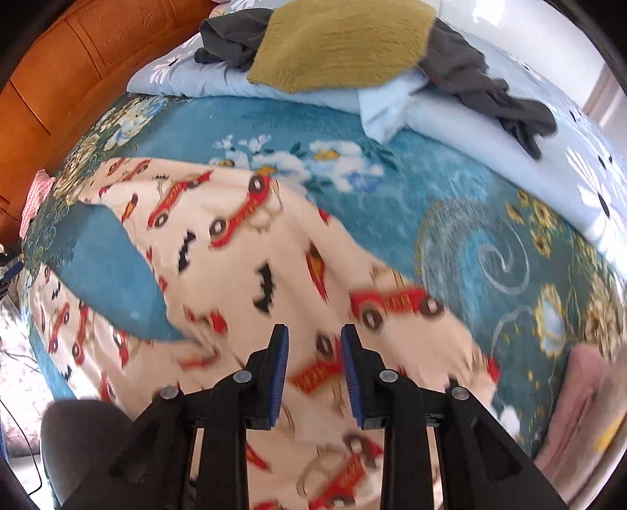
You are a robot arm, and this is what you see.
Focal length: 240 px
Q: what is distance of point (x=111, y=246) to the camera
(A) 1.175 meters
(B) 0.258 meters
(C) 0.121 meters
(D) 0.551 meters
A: B
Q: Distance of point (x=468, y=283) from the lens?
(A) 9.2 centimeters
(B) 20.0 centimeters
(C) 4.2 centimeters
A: B
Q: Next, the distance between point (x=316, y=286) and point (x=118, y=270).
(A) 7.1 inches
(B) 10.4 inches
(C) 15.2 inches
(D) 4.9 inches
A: B
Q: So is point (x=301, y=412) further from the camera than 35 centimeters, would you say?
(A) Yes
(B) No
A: B
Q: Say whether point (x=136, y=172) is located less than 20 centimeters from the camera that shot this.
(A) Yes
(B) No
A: B
